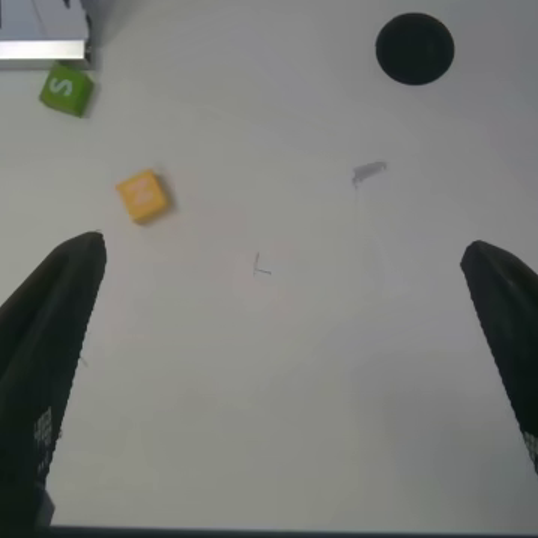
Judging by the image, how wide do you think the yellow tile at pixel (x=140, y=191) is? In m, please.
0.029 meters.
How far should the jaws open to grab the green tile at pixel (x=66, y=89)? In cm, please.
3.3 centimeters.
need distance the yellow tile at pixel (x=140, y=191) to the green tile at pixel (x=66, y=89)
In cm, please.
9.7 centimeters.
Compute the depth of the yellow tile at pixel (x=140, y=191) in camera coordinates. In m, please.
0.349 meters.
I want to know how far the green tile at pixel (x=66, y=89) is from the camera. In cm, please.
35.9 centimeters.
